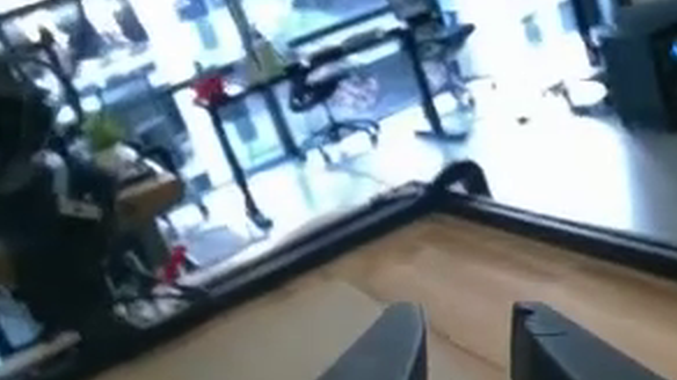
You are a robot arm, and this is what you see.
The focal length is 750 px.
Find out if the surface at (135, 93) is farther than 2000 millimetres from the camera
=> yes
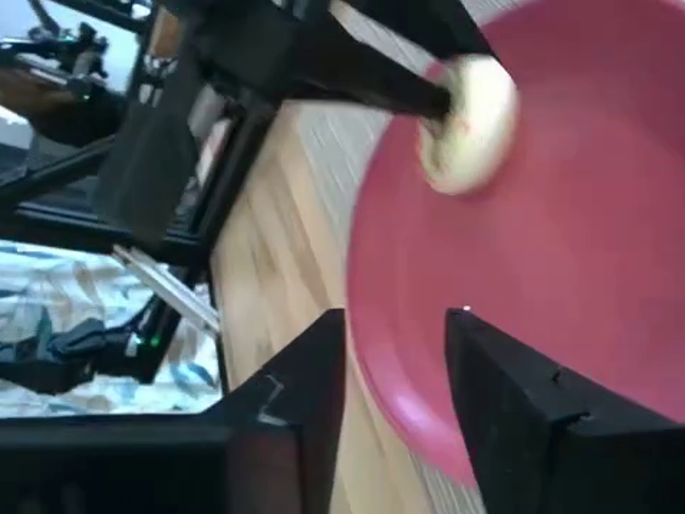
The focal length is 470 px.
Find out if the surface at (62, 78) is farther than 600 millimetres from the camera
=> yes
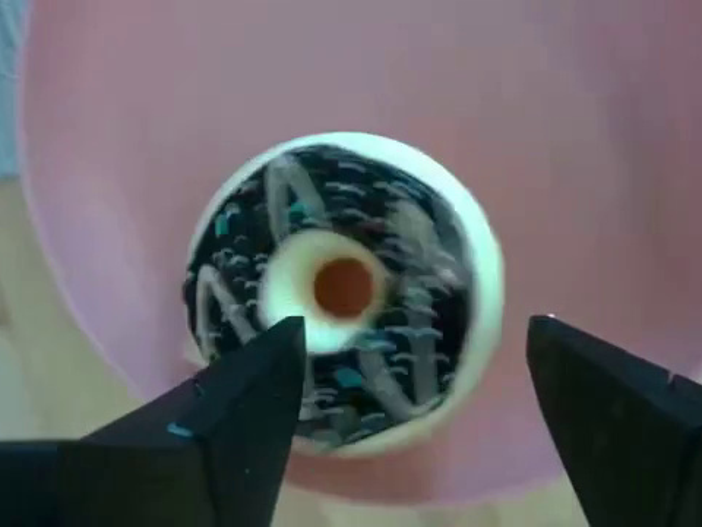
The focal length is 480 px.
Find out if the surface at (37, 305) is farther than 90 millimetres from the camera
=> yes
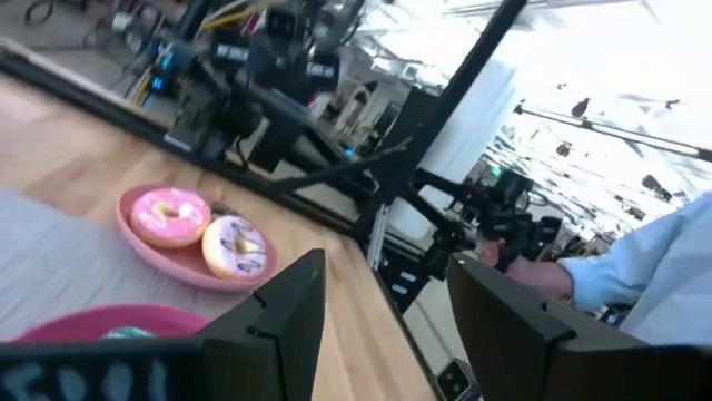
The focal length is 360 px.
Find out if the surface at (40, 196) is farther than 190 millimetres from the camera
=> yes
